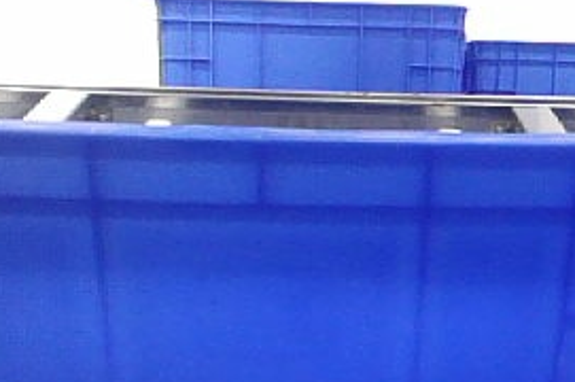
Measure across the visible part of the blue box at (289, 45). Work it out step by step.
Real size ≈ 32.8 cm
Opposite edges: (160, 41), (462, 51)
Size in pixels = √((462 - 160)² + (51 - 41)²) = 302 px
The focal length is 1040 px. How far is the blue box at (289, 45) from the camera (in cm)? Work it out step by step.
Depth = focal length · real size / size in pixels = 1040 · 32.8 / 302 = 113.0 cm
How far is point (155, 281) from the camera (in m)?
0.43
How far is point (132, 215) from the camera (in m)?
0.42
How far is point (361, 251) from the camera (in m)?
0.42
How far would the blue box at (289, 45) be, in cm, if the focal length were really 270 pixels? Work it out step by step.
Depth = focal length · real size / size in pixels = 270 · 32.8 / 302 = 29.3 cm
